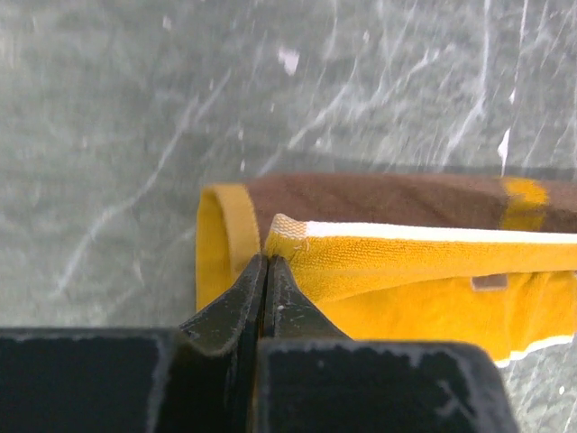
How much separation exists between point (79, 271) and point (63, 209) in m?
0.03

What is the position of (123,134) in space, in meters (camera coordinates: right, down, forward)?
(-0.075, -0.037, 0.176)

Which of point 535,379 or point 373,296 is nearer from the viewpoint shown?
point 373,296

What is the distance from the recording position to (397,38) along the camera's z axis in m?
0.24

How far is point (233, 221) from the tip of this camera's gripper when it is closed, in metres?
0.03

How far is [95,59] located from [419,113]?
185 millimetres

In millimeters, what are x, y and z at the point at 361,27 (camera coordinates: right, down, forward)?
(42, -109, 224)

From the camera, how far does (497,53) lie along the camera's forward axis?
273 millimetres

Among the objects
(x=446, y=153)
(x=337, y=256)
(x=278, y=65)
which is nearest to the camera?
(x=337, y=256)

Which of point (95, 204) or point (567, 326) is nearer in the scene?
point (95, 204)

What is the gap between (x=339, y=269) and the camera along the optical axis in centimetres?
15.7

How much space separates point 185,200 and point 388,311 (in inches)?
5.75

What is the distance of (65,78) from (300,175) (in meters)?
0.12

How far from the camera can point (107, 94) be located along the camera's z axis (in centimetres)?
17.2

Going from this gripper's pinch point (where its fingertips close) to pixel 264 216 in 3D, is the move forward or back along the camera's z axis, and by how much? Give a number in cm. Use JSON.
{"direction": "forward", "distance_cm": 4.1}

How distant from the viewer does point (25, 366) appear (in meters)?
0.03

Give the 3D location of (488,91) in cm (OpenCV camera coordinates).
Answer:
(14.0, -8.8, 27.2)

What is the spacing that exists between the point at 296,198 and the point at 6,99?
13.5cm

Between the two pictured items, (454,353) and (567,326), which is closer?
(454,353)

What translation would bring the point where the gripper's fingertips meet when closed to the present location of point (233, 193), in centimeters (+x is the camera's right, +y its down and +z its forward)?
(-1.8, -2.9, 3.2)

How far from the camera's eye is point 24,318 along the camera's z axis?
0.540 feet

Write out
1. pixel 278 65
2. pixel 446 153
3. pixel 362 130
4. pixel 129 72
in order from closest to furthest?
1. pixel 129 72
2. pixel 278 65
3. pixel 362 130
4. pixel 446 153

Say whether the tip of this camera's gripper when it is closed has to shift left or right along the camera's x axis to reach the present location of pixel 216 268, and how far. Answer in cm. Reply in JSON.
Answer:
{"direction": "left", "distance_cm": 2.8}

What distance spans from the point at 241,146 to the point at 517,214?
0.674 ft

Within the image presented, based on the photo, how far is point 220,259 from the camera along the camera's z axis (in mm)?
186

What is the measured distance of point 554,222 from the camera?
0.29 metres

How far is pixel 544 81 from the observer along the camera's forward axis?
297 millimetres
